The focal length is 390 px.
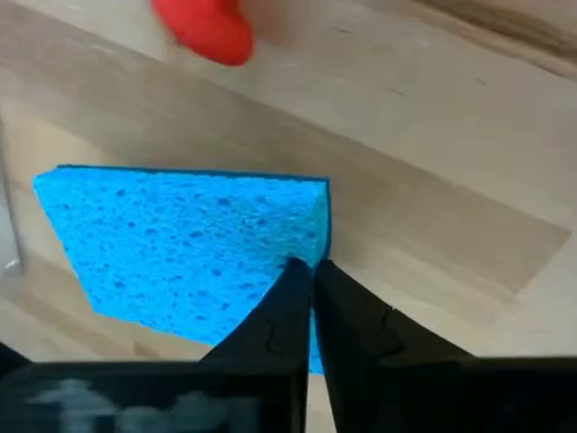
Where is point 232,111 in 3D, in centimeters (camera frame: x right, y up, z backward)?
(-1.8, 3.3, -12.3)

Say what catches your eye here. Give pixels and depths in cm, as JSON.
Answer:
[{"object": "blue sponge", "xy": [182, 253], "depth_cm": 12.1}]

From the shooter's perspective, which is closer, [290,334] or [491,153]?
[290,334]

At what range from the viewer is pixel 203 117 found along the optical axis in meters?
0.128

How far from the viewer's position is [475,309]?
0.127 m

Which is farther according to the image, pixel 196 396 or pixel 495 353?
pixel 495 353

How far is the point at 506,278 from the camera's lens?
11.8cm

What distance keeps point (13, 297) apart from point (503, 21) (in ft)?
1.005

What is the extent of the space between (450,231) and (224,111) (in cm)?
7.9

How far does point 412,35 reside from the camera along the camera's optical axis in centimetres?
9.4

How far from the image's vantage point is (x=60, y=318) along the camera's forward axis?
0.814 feet

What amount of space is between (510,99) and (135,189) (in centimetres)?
10.2

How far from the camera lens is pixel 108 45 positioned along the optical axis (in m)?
0.128

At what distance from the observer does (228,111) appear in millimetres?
124

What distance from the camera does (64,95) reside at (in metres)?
0.147

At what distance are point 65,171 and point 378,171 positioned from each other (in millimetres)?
100

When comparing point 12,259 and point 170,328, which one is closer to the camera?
point 170,328

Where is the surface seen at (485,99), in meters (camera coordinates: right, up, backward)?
(0.048, 0.029, -0.095)
